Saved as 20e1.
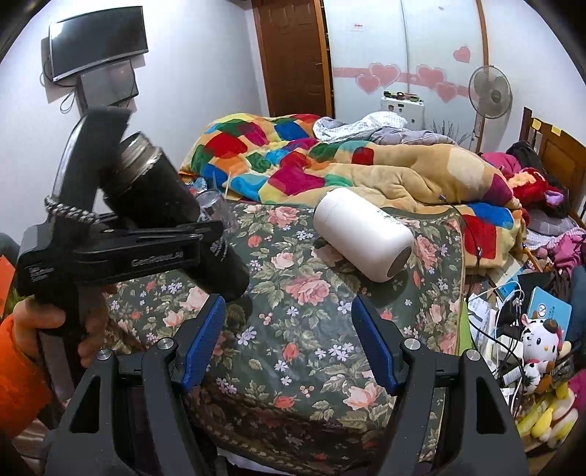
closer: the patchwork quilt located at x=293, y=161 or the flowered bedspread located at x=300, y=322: The flowered bedspread.
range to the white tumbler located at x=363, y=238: 26.5 cm.
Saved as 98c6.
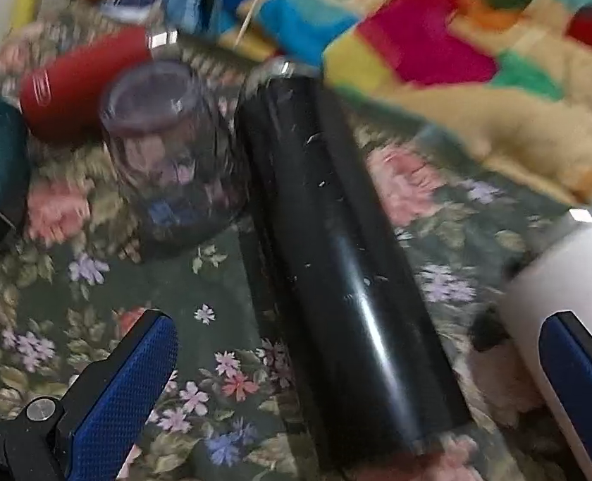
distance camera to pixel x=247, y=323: 22.1 cm.
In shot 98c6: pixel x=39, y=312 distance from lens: 23.4 cm.
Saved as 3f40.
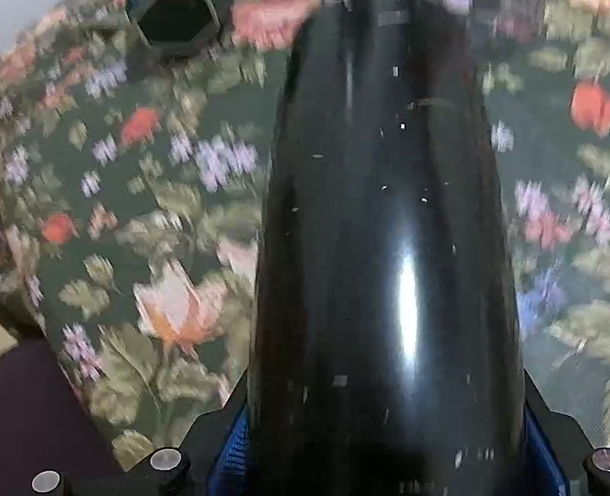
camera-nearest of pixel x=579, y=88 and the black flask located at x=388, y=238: The black flask located at x=388, y=238.
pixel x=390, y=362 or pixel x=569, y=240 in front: Pixel x=390, y=362.
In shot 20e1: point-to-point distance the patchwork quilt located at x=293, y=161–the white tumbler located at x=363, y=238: 53.1 cm.
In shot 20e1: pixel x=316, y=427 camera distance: 19.5 cm.
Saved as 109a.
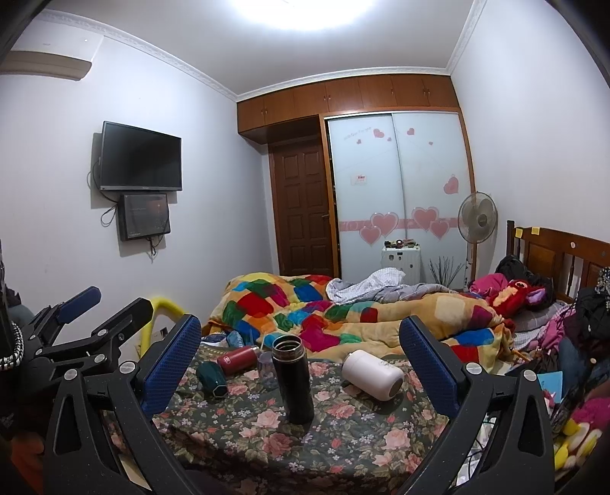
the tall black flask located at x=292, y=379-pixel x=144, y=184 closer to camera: The tall black flask located at x=292, y=379.
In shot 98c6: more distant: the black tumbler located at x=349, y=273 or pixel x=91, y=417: The black tumbler located at x=349, y=273.
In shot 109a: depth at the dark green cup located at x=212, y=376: 50.5 cm.
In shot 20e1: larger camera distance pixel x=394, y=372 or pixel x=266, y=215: Pixel x=266, y=215.
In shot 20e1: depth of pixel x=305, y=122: 103.5 cm.
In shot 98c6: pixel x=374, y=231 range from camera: 17.5 cm.
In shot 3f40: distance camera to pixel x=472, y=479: 5.9 cm.
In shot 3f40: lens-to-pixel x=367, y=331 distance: 7.0 cm.
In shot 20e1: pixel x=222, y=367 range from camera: 24.3 cm.
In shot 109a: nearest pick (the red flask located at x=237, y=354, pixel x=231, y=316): The red flask located at x=237, y=354.
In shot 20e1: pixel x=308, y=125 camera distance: 102.2 cm.
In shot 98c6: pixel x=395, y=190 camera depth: 25.1 cm.
